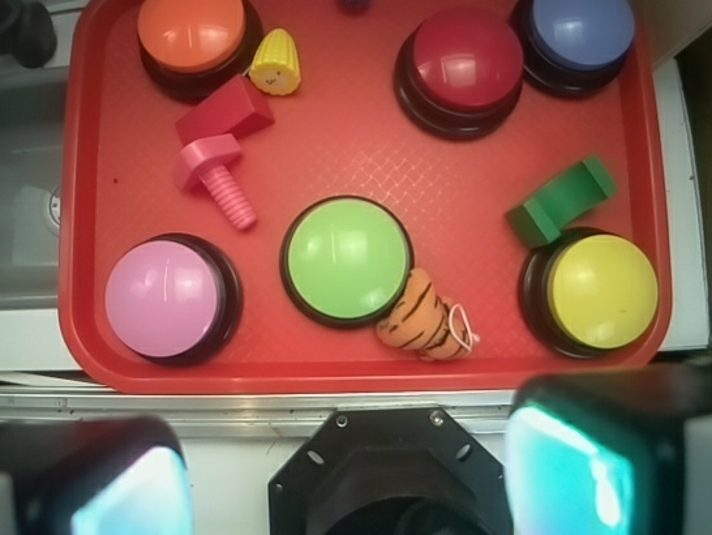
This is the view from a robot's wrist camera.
Out of the striped orange plush toy located at (423, 319) and the red tray located at (373, 168), which is closer in?
Answer: The striped orange plush toy.
How far into the scene is the red wedge block located at (224, 110), counting from the camera? Roughly is fine.
Answer: 28 cm.
Range to the yellow button located at (604, 291)? Roughly is fine.
Answer: 26 cm.
How far away does the pink button located at (163, 299) sit from the point where this was shot? Roughly is fine.
Answer: 25 cm.
